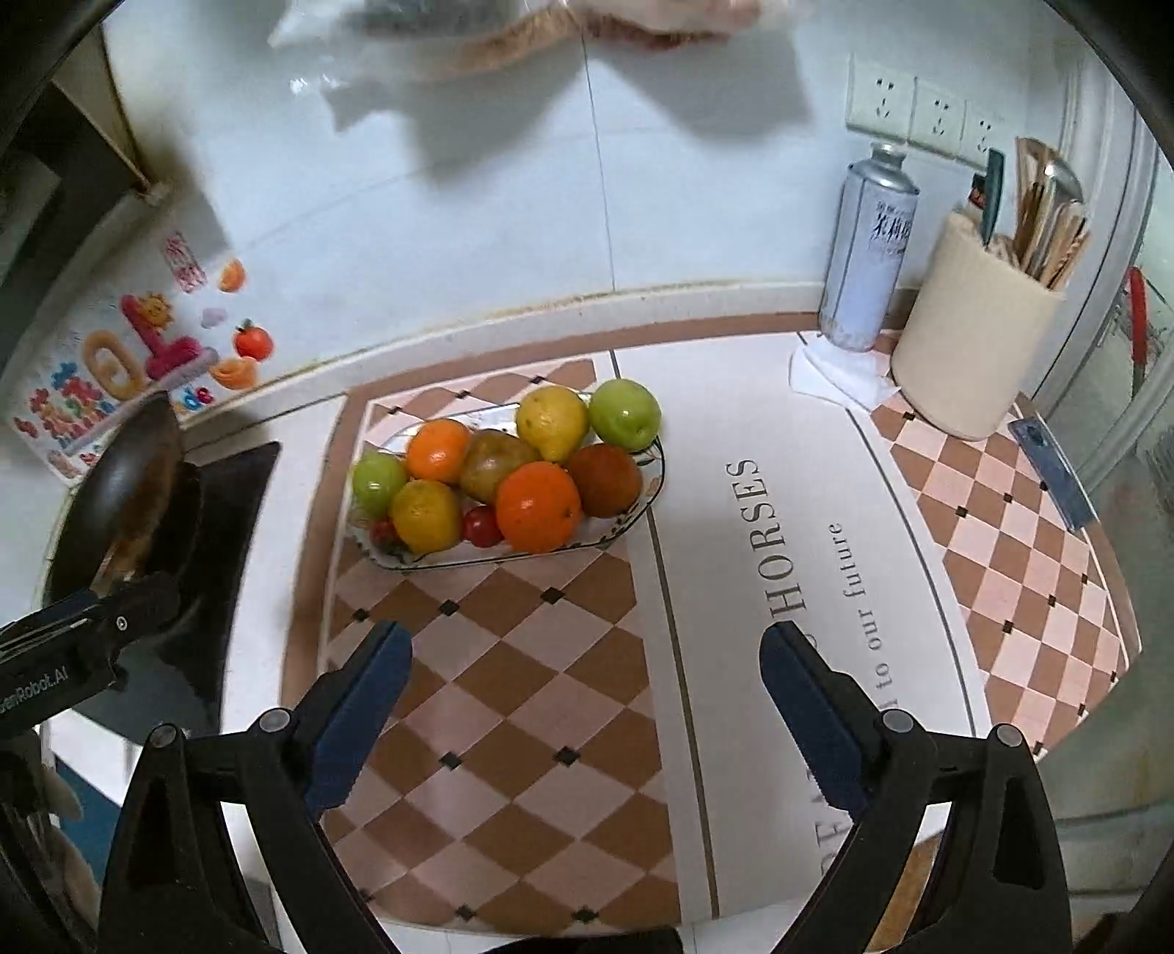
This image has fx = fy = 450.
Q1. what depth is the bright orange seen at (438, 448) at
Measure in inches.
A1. Somewhere near 14.1 inches.

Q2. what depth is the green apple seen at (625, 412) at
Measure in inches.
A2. Somewhere near 13.3 inches.

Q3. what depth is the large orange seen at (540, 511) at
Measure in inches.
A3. Somewhere near 11.5 inches.

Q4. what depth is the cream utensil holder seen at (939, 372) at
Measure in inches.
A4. Somewhere near 13.2 inches.

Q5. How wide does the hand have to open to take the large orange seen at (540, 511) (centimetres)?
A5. About 5.8 centimetres.

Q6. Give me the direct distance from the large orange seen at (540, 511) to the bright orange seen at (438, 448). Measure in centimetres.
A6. It's about 12.4 centimetres.

